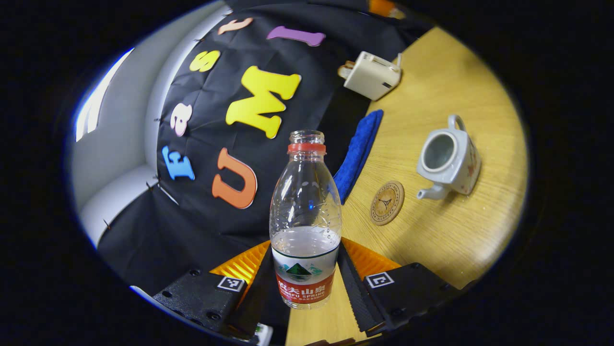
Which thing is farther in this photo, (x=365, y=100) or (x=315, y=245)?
(x=365, y=100)

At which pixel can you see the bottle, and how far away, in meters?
[305, 216], 0.094 meters

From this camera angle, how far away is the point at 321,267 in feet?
0.30

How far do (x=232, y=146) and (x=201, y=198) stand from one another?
1.383 feet

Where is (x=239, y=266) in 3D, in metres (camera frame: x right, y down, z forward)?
(-0.046, 0.072, 0.079)

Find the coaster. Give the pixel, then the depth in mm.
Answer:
(386, 203), 251 mm

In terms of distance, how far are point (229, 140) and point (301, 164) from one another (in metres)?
0.69

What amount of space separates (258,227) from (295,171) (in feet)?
2.42

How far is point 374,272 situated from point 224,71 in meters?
0.97

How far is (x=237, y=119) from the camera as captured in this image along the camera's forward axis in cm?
60.6

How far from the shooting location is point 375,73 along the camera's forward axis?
12.73 inches

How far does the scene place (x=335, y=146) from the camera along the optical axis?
599 millimetres

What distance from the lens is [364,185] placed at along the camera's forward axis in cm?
39.3

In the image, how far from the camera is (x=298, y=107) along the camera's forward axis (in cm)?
56.7

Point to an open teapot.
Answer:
(448, 161)

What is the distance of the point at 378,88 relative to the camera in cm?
38.6

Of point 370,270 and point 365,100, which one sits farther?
point 365,100

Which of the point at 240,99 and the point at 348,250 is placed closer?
the point at 348,250

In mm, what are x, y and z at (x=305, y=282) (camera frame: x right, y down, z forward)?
(-1, 92, 88)

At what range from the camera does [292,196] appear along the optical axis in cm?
9.6
